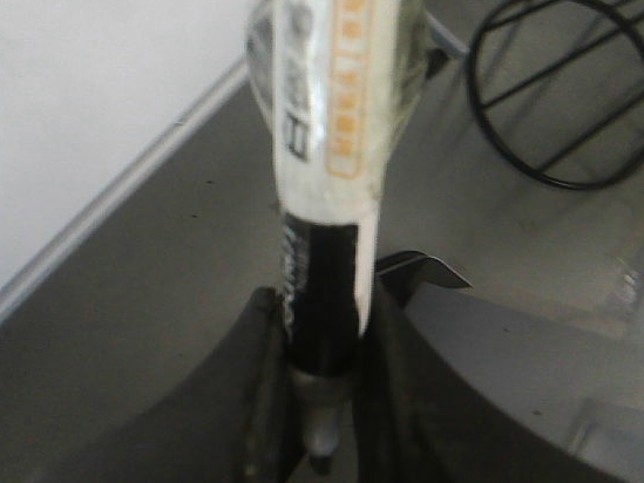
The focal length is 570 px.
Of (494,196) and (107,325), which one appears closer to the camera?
(107,325)

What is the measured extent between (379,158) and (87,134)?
11.01 inches

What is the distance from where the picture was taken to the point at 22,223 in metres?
0.337

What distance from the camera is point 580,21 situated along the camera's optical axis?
50.51 inches

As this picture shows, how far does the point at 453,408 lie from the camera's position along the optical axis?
7.9 centimetres

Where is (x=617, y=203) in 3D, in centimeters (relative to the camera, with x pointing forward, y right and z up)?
(122.7, 62.9, 8.2)

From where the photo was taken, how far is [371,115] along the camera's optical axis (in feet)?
0.276

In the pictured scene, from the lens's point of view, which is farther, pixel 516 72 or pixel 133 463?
pixel 516 72

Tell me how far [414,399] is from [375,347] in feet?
0.072

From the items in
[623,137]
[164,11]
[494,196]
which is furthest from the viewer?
[623,137]

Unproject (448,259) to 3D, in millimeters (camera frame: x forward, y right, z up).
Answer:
(1107, 243, -34)

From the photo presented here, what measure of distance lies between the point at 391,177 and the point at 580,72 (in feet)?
1.727

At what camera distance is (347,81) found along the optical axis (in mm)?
81

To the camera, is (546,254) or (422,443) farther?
(546,254)

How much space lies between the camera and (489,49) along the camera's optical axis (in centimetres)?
121.5

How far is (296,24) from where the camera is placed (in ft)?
0.260

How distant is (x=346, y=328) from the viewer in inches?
4.12

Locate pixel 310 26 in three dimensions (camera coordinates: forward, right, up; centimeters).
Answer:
(7.8, -0.2, 3.0)

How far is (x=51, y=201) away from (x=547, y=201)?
3.444 ft

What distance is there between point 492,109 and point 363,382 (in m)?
1.174

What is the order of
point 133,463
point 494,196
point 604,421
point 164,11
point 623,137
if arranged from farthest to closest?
point 623,137, point 494,196, point 604,421, point 164,11, point 133,463

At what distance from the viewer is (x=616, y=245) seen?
1.207m

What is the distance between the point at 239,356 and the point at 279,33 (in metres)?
0.050
